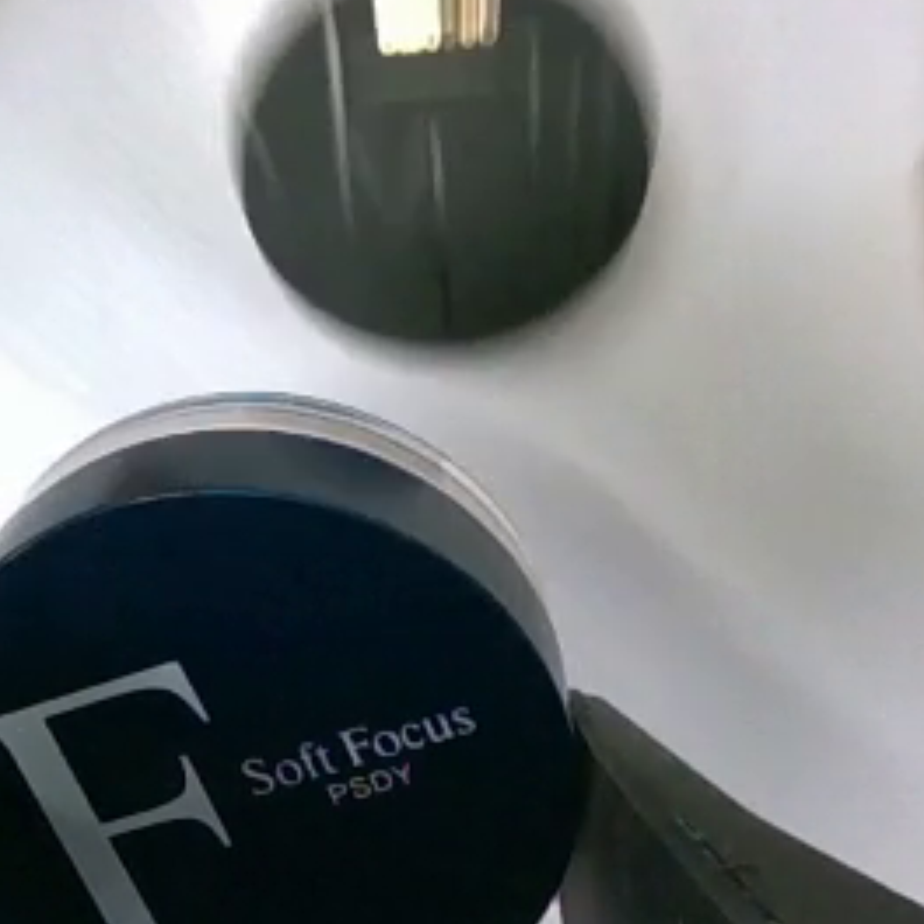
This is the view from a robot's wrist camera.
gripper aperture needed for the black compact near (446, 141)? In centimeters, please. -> I'd say 5.5cm.
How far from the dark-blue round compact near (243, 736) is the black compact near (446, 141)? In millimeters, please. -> Estimated: 103mm.
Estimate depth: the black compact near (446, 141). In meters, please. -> 0.191m or so.
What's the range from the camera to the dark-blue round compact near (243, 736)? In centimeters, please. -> Its depth is about 12.3cm.
